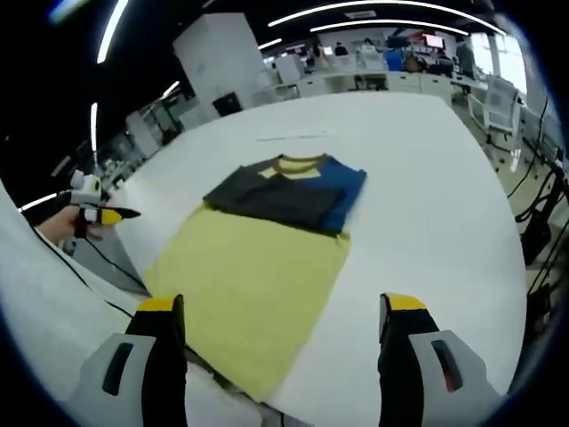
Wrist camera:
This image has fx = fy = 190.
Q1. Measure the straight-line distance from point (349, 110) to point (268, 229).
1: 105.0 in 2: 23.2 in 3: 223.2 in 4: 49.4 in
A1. 2: 23.2 in

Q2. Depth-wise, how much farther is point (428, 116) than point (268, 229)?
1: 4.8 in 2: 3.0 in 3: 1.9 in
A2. 1: 4.8 in

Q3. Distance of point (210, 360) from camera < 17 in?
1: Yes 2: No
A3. 1: Yes

